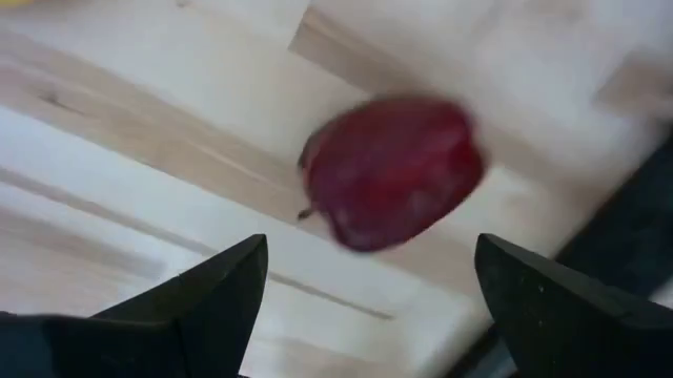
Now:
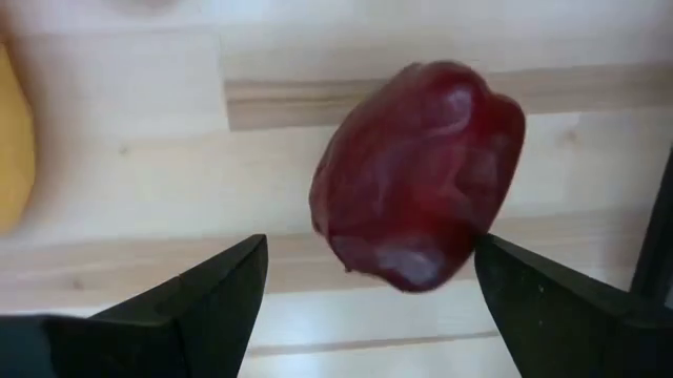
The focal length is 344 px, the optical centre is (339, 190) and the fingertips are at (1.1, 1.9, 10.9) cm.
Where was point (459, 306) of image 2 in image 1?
[363, 278]
